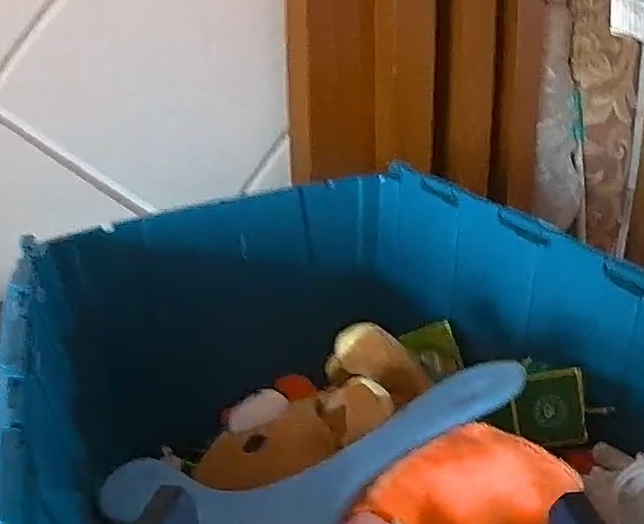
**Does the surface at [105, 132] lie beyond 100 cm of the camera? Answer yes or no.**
No

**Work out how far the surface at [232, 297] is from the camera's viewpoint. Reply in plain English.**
56.2 cm or so.

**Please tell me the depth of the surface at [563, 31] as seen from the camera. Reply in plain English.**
It's roughly 98.0 cm from the lens.

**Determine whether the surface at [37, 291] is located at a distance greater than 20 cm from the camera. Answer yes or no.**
Yes

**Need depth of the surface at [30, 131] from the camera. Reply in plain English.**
It's 64.8 cm away.

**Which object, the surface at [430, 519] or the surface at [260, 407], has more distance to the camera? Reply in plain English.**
My answer is the surface at [260, 407].

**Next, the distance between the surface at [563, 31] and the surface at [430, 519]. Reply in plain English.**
That's roughly 106.5 cm.

